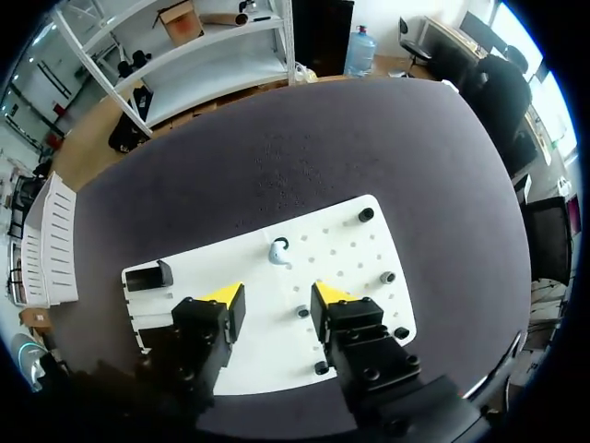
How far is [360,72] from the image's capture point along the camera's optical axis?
1182 mm

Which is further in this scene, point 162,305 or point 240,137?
point 240,137

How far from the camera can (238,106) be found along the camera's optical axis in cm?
23.0

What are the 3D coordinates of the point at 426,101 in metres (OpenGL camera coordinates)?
(0.245, 0.197, -0.223)

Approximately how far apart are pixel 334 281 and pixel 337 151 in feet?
0.436

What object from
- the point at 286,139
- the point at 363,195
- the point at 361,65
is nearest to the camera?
the point at 363,195

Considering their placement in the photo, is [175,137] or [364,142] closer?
[364,142]

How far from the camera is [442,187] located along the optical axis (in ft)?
0.590

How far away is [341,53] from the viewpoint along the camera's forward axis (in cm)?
104.2

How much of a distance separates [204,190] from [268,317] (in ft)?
0.469

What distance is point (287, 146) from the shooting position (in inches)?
8.04

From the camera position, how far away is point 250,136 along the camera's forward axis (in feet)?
0.697

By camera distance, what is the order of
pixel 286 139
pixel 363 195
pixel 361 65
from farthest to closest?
pixel 361 65 → pixel 286 139 → pixel 363 195

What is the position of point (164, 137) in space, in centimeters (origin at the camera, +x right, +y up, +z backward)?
(-17.3, 11.4, -22.9)

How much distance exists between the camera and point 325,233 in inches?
6.63

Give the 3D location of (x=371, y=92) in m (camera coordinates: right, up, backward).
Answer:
(0.130, 0.183, -0.227)

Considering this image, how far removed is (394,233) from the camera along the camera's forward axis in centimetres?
17.0

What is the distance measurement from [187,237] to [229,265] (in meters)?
0.057

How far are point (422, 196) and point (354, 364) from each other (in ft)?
0.653

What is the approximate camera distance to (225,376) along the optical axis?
0.442 ft

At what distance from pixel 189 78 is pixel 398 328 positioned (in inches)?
70.72

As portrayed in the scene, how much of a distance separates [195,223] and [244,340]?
12.3 cm

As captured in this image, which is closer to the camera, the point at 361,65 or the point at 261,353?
the point at 261,353
